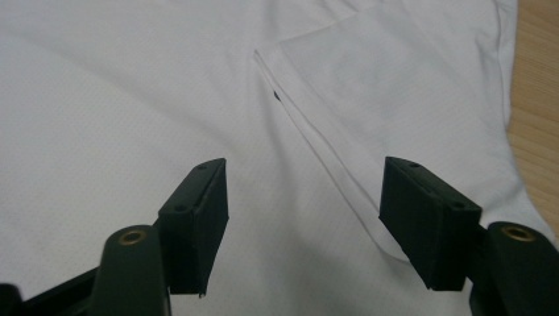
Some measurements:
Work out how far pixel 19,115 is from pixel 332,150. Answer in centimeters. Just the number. 18.6
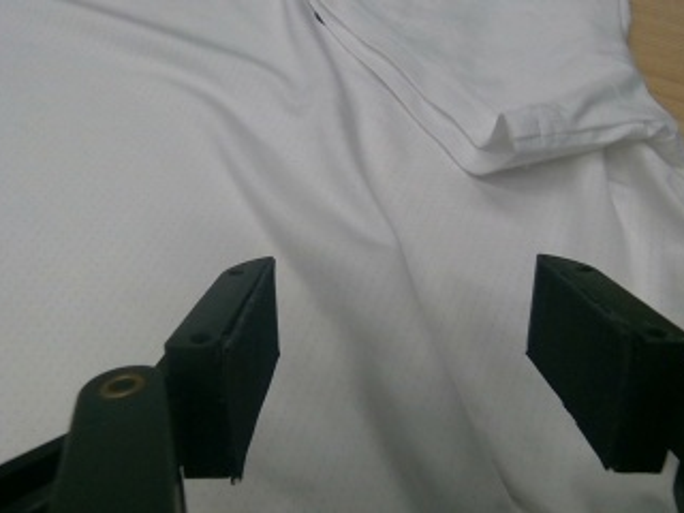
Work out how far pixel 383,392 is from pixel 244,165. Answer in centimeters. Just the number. 9.3
